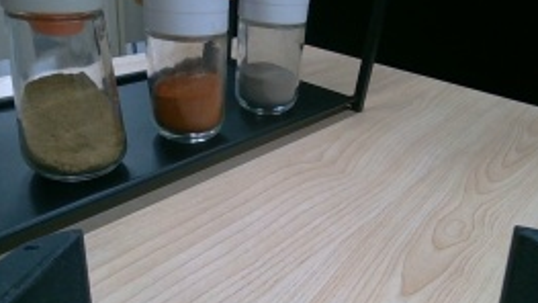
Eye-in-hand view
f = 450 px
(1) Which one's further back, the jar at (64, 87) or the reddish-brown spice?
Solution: The reddish-brown spice.
